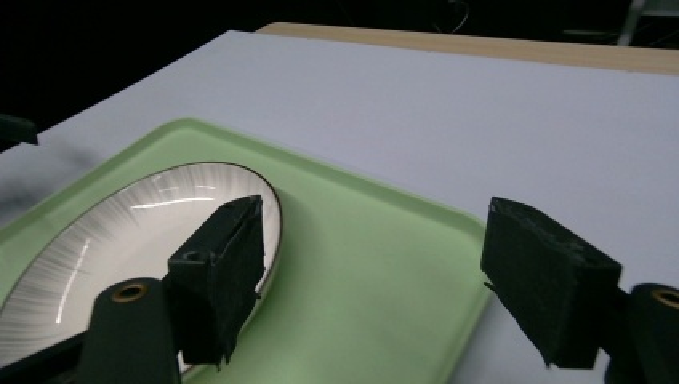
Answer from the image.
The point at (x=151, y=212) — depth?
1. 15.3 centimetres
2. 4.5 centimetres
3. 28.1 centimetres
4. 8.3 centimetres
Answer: 3
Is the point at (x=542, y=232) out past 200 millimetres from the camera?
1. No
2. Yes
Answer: 1
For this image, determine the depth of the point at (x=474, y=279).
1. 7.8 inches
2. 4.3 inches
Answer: 1
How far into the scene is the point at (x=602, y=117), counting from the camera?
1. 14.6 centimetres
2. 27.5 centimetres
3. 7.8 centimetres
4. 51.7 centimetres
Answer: 2
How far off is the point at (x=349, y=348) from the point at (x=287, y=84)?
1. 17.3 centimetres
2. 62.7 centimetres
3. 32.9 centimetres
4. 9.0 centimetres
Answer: 3
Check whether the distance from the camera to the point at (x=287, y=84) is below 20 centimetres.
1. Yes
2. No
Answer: 2
